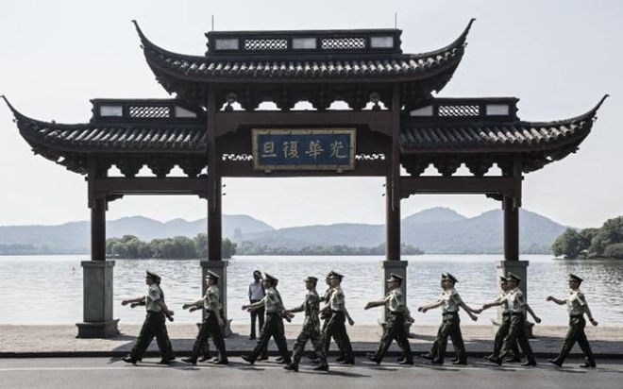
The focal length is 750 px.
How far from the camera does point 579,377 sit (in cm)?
1303

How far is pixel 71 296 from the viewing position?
50.3 metres

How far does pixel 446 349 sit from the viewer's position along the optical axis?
15.0m

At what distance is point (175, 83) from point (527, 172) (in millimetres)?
9474

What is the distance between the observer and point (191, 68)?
1792 centimetres

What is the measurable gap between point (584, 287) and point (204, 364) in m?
47.9

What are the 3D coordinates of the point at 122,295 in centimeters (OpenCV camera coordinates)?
(-1301, 691, 5134)

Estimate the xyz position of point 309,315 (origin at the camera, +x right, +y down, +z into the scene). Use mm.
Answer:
(-44, 2265, 13945)

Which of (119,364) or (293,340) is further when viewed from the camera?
(293,340)

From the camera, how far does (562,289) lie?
59344 mm

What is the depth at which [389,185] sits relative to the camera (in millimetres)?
18078

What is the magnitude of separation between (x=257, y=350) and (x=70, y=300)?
3543cm

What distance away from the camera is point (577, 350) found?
1602cm

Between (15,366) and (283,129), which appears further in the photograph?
(283,129)

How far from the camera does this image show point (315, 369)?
44.7 feet

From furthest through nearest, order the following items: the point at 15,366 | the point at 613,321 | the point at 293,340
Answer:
the point at 613,321 → the point at 293,340 → the point at 15,366

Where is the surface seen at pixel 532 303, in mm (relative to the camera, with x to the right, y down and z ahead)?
(13229, 6516, 44625)

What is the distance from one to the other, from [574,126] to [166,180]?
32.3 ft

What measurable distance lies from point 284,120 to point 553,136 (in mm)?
6348

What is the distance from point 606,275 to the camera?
74.5 meters

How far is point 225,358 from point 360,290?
4273 cm

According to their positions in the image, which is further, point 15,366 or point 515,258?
point 515,258

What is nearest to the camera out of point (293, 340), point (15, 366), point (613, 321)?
point (15, 366)
